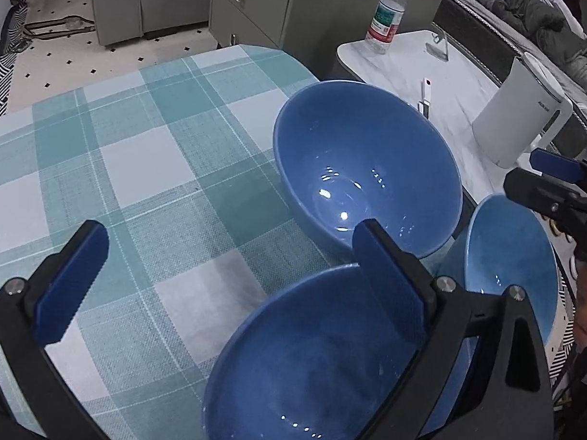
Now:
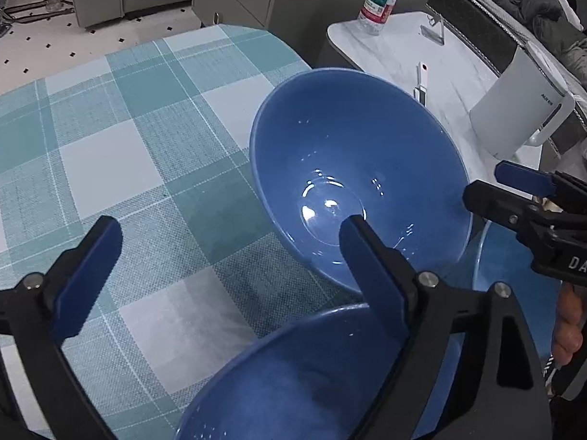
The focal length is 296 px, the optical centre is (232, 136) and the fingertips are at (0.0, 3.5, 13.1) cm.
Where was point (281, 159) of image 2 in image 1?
[299, 156]
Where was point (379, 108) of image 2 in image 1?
[380, 114]
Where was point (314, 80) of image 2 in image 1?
[325, 89]
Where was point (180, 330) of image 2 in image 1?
[208, 303]
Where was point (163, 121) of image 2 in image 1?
[194, 126]
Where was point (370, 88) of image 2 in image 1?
[375, 99]
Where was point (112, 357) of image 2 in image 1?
[145, 330]
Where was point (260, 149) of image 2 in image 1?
[282, 148]
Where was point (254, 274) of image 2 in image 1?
[275, 255]
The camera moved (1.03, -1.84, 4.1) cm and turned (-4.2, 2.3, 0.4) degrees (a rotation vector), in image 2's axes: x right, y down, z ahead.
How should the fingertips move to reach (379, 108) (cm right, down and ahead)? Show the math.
Match in image 1: (380, 114)
Lens distortion: large, but it has little effect on this depth
Corrected for the turn = (380, 114) rotated by (4.2, -2.3, -0.4) degrees = (366, 92)
Disparity in y = 92 − 108 = -16 px
Pixels from centre = 92 − 136 = -44 px
Depth = (focal length × move down − pixels from centre × move ahead) / disparity = (296 × (-1.84) − (-44) × 4.1) / (-16) = (-544.64 − (-180.4)) / (-16) = -364.24 / (-16) = 22.8 cm
Right of the camera ≈ 12.4 cm
Down from the camera ≈ -2.3 cm
Offset = (right, down, depth) − fingertips = (12.4, -2.3, 22.8) − (0.0, 3.5, 13.1) = (12.4, -5.8, 9.7) cm
Would the fingertips close on that exact spot? no
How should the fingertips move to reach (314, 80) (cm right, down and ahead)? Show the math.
Match in image 1: (325, 89)
Lens distortion: small
Corrected for the turn = (325, 89) rotated by (4.2, -2.3, -0.4) degrees = (313, 67)
Disparity in y = 67 − 80 = -13 px
Pixels from centre = 67 − 136 = -69 px
Depth = (focal length × move down − pixels from centre × move ahead) / disparity = (296 × (-1.84) − (-69) × 4.1) / (-13) = (-544.64 − (-282.9)) / (-13) = -261.74 / (-13) = 20.1 cm
Right of the camera ≈ 5.8 cm
Down from the camera ≈ -4.0 cm
Offset = (right, down, depth) − fingertips = (5.8, -4.0, 20.1) − (0.0, 3.5, 13.1) = (5.8, -7.5, 7.0) cm
Would the fingertips close on that exact spot? no
